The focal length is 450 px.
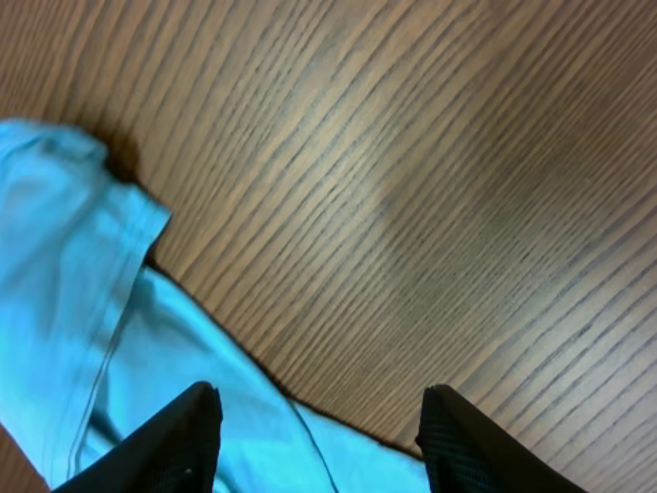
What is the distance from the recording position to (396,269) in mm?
242

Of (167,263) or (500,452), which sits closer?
(500,452)

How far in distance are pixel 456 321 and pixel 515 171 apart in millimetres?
84

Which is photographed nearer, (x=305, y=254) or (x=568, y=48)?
(x=568, y=48)

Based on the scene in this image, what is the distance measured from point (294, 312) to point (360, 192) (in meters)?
0.081

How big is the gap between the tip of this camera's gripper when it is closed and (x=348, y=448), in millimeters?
203

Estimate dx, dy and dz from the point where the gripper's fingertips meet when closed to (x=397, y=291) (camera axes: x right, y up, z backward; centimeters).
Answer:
(4.0, 1.0, -15.0)

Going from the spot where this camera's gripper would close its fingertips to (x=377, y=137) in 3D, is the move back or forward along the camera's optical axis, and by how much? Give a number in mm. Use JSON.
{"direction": "forward", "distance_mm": 131}

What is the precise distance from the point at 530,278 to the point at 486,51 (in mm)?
114

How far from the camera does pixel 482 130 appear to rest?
0.217 m

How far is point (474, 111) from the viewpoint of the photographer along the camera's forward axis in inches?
8.45

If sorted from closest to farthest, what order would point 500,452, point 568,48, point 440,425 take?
point 500,452, point 440,425, point 568,48

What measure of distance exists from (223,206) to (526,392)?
0.650ft

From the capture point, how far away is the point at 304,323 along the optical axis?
0.857 ft

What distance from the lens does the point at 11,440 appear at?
332 millimetres

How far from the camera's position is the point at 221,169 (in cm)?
24.5

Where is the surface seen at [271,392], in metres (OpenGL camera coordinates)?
(-0.035, -0.090, -0.272)

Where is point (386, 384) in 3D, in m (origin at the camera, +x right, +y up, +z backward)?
(0.034, -0.081, -0.262)

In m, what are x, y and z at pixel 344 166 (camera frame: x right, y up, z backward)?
(0.008, 0.042, -0.233)

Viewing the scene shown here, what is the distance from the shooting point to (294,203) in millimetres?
243

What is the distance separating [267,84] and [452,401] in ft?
0.633

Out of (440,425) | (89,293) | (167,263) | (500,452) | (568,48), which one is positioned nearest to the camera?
(500,452)

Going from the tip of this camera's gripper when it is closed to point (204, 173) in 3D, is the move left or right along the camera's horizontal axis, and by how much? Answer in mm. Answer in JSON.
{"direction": "left", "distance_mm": 67}

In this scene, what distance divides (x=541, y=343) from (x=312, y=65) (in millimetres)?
188

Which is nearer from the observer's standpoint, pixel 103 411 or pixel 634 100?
pixel 634 100

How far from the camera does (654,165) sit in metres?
0.207

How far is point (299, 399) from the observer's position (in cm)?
27.5
